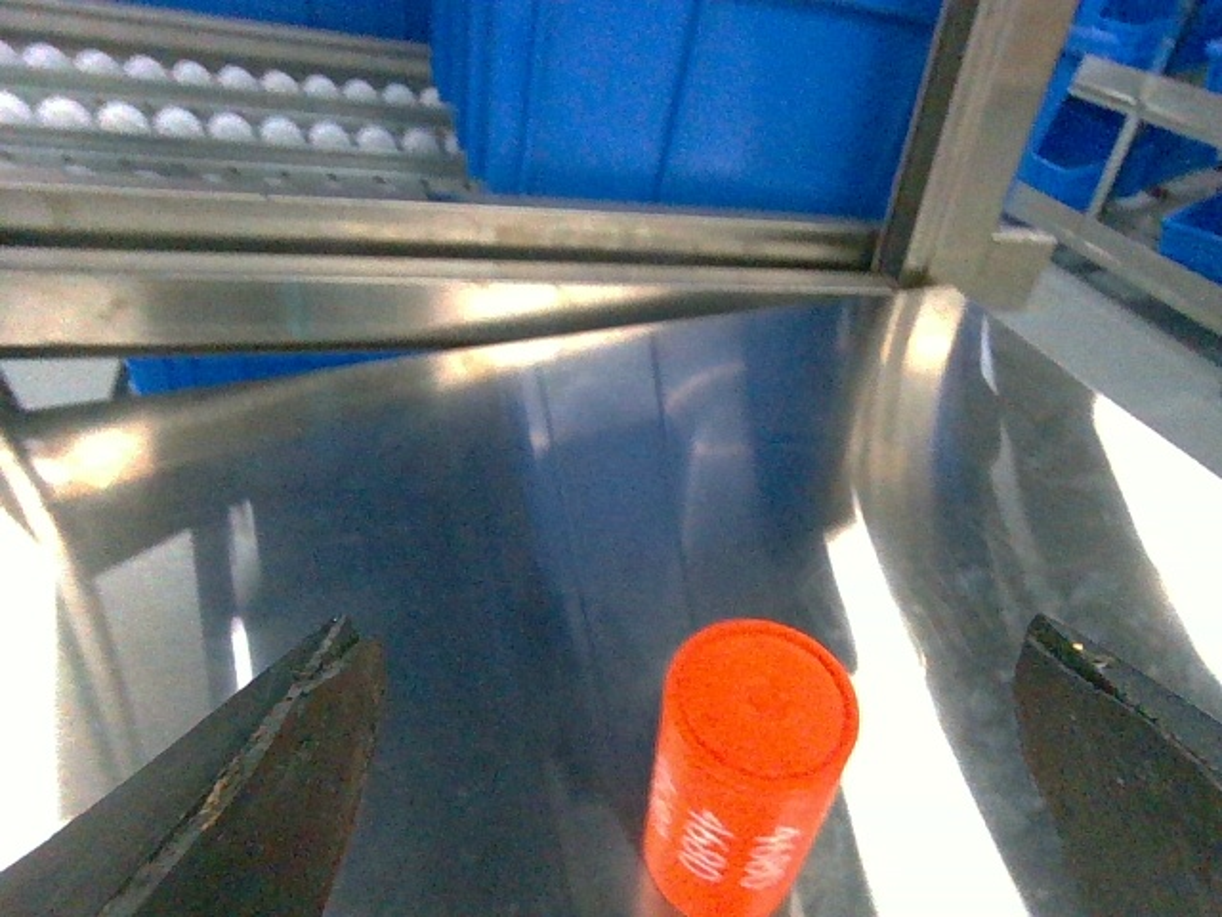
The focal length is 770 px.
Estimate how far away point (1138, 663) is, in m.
0.321
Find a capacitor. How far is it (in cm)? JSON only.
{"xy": [747, 776], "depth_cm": 17.5}
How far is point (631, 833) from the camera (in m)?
0.246
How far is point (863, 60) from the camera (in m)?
0.541
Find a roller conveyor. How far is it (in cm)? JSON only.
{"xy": [193, 125], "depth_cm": 62.4}
